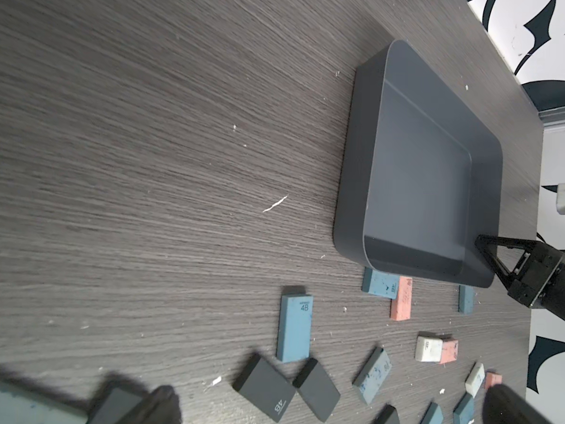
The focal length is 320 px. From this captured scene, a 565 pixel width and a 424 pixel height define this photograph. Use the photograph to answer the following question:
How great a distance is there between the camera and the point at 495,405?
7.9 centimetres

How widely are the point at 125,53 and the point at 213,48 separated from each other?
0.052 m

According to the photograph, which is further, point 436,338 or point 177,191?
point 436,338

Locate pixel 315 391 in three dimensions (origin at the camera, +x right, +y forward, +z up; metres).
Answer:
(0.027, 0.243, -0.133)

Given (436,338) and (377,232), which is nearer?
(377,232)

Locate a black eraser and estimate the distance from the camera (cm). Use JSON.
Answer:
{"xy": [269, 392], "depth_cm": 21.8}

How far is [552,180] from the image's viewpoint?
68.6 cm

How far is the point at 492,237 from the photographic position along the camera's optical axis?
37.3 centimetres

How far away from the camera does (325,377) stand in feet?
0.818

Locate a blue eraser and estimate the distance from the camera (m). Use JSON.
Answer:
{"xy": [294, 328], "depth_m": 0.232}

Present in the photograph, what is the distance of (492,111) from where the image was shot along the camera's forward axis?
499 mm

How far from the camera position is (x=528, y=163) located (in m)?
0.613

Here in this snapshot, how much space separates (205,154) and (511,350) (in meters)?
0.646

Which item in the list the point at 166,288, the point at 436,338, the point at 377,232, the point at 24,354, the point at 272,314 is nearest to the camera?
the point at 24,354

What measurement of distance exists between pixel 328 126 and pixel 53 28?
6.97 inches

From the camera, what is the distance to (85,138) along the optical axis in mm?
173

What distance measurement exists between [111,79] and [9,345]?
0.126 metres

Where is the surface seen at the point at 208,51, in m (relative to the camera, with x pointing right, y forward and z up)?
(-0.044, 0.210, 0.093)

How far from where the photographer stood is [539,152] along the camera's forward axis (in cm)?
65.6
